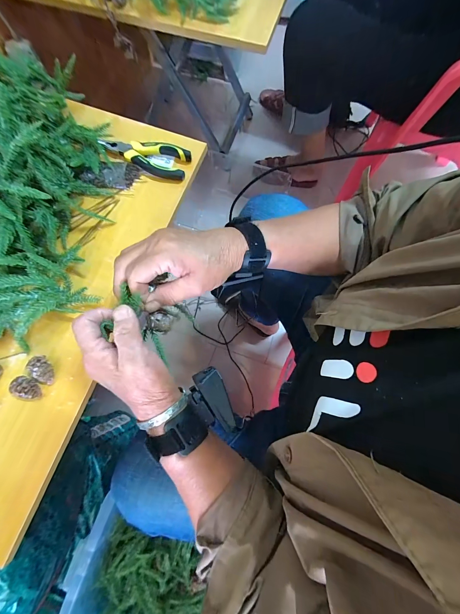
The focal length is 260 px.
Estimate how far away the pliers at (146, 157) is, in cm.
40.9
